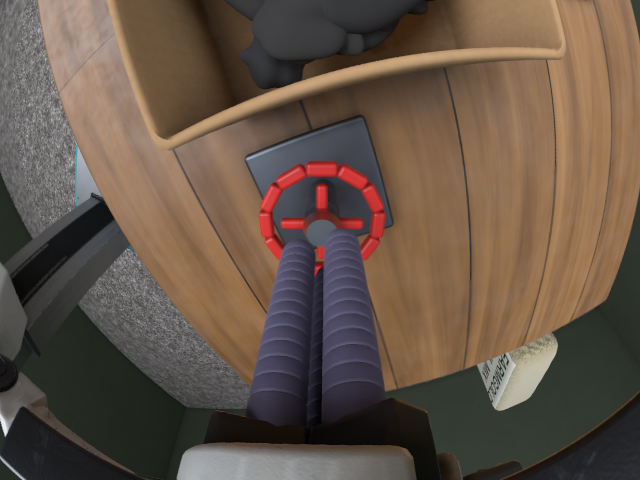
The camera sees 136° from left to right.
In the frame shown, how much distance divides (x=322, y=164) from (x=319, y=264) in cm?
8.3

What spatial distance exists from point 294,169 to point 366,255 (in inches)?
3.41

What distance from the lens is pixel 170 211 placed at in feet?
0.913

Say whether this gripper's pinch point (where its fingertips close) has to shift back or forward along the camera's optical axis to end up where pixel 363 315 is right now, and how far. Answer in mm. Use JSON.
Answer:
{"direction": "back", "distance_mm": 62}

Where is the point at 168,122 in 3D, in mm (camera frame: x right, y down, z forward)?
(-77, -60, 113)

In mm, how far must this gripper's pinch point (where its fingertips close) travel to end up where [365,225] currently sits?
142

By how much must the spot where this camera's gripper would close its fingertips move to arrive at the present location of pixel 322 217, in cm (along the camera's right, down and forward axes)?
(0.0, -2.2, 4.2)

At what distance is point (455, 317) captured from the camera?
361mm

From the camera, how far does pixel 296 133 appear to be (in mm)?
237

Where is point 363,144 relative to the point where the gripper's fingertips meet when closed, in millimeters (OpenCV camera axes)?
(37, -93, 90)

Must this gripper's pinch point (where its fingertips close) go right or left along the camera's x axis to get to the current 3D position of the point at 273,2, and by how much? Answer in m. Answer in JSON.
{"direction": "left", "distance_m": 0.028}

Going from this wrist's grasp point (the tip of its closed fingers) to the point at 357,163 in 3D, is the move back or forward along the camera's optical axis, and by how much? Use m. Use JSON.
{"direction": "forward", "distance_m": 0.100}

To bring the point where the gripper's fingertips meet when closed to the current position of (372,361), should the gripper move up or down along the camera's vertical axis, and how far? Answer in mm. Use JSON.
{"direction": "down", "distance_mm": 26}

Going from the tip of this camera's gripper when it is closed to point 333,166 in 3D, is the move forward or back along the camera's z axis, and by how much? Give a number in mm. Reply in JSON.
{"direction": "forward", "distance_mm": 33}

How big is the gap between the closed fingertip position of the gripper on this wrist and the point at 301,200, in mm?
129

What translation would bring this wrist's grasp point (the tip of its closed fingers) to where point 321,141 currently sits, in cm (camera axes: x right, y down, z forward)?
(-0.1, -9.4, 9.0)

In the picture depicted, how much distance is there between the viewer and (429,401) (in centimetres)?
171.9

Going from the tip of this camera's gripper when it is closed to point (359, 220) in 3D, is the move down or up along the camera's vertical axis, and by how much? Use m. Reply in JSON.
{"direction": "up", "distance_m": 0.021}

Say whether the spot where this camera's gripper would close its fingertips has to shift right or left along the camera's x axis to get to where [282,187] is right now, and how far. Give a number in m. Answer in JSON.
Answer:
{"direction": "left", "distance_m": 0.028}

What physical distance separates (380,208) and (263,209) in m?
0.084
